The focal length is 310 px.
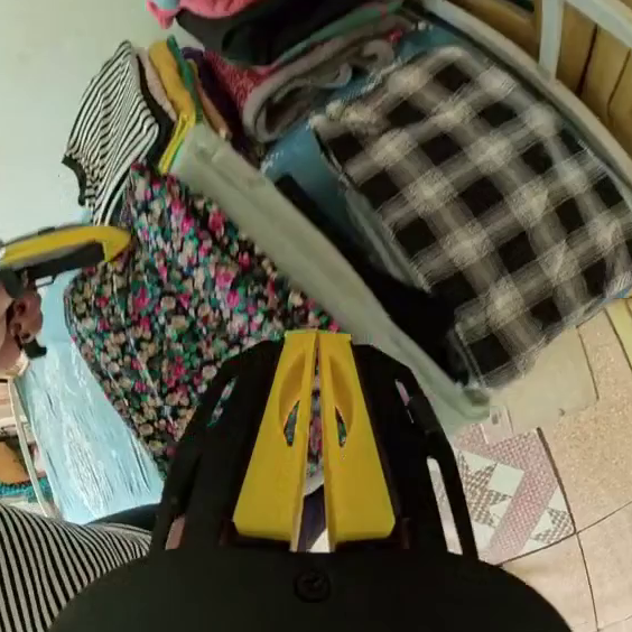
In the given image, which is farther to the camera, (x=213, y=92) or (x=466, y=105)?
(x=213, y=92)

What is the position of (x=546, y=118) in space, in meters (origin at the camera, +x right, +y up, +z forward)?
(0.182, 0.160, 0.182)

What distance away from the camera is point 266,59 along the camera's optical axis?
0.806ft

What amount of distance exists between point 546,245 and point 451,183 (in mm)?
84

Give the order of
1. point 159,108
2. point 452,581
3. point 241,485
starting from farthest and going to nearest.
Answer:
1. point 159,108
2. point 241,485
3. point 452,581

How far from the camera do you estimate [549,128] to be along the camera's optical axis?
0.18m

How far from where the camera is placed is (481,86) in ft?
0.66

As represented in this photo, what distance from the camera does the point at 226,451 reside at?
0.07 meters

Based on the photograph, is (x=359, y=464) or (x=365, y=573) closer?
(x=365, y=573)

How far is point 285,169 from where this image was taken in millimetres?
357

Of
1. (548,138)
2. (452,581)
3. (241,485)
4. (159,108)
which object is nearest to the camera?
(452,581)

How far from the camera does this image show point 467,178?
8.14 inches

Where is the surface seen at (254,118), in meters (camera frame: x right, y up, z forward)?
(-0.067, 0.223, 0.312)

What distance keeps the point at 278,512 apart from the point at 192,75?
435 mm

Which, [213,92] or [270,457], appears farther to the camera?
[213,92]

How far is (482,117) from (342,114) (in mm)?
114

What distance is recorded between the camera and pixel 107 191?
1.057 ft

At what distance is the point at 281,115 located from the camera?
0.33 m

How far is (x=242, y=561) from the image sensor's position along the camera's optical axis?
4.4cm

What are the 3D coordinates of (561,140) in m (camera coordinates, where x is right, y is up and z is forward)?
(0.190, 0.140, 0.179)

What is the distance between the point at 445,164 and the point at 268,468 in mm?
236
